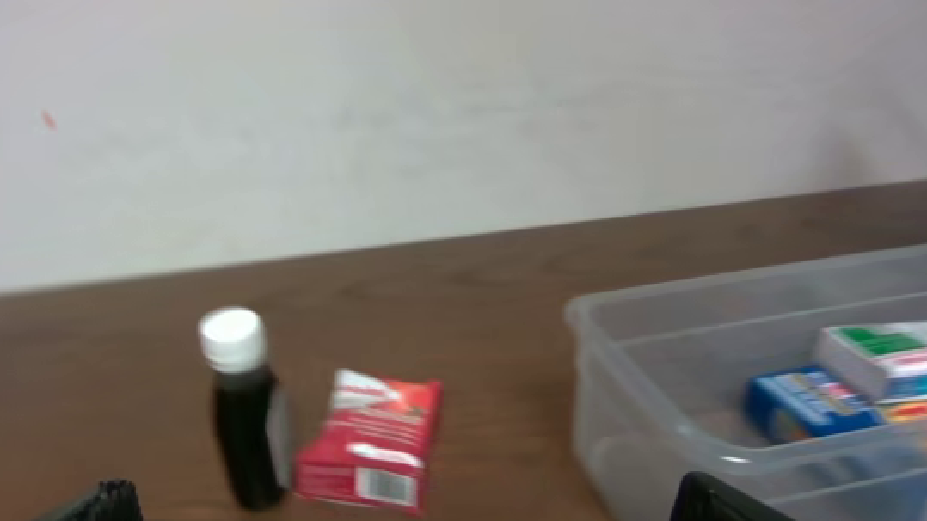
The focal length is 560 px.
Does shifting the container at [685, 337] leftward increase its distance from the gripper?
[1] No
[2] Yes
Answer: [1]
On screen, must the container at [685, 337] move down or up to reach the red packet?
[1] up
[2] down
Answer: [2]
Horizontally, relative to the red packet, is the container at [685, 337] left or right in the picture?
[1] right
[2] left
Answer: [1]
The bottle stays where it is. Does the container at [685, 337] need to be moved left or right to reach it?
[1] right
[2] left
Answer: [2]
